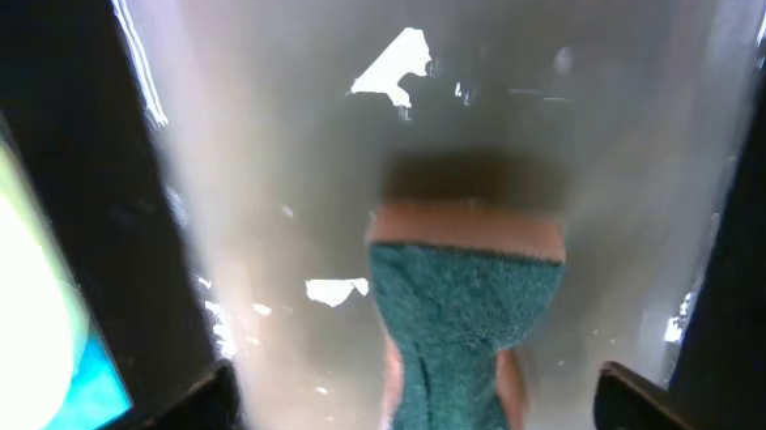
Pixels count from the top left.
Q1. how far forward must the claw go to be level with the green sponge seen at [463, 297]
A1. Close to 2.5 cm.

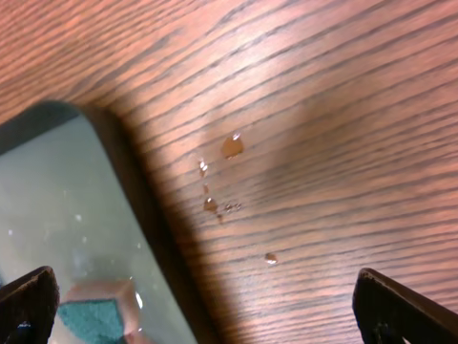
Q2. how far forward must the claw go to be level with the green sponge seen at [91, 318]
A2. Close to 8.2 cm.

